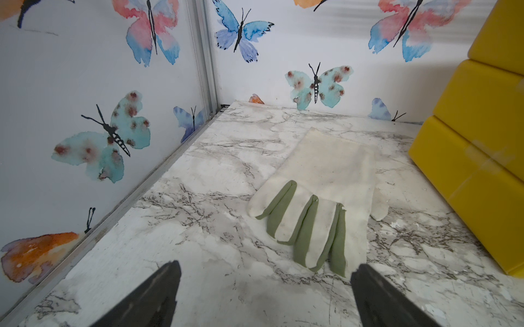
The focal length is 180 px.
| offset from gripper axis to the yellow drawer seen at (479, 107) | Right by 25.3 cm, up by 5.0 cm |
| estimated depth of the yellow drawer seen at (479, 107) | 21.6 cm |
